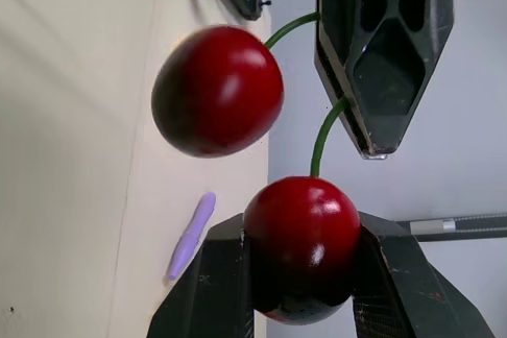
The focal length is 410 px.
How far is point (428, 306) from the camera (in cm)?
6.2
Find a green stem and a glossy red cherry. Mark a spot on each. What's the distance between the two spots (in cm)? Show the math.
Green stem: at (334, 116), depth ≈ 9.9 cm
Glossy red cherry: at (217, 95), depth ≈ 8.8 cm
Offset across the image ≈ 2.7 cm
Depth offset = 9.9 - 8.8 = 1.1 cm
Distance = √(offset across the image² + depth offset²) = √(2.7² + 1.1²) = 2.9 cm
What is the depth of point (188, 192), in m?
0.438
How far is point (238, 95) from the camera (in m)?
0.088
